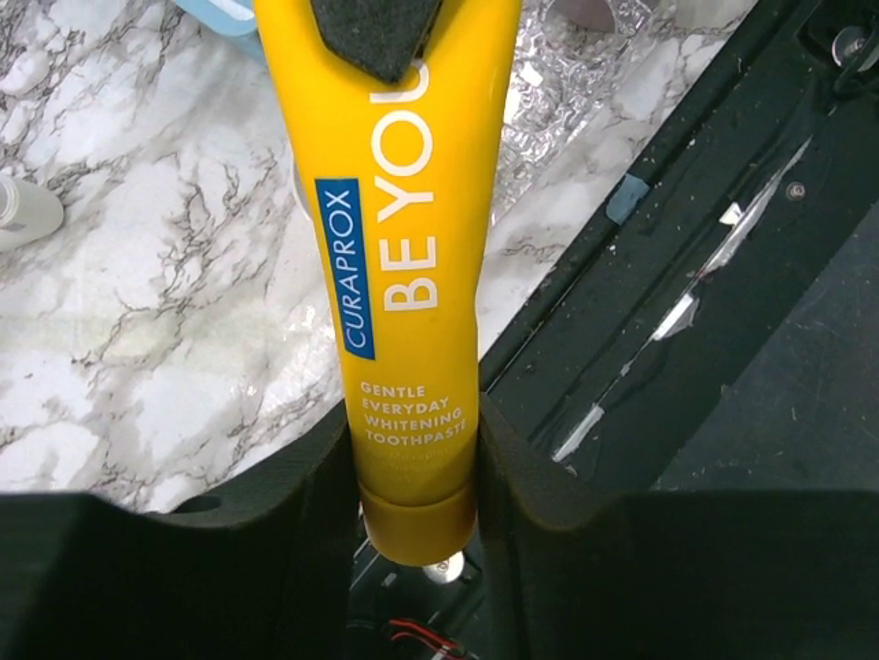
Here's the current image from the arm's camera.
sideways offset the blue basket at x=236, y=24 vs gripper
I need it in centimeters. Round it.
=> left by 10
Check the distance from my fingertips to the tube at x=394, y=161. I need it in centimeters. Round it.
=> 8
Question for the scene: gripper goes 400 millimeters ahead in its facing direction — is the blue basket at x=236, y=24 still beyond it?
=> no
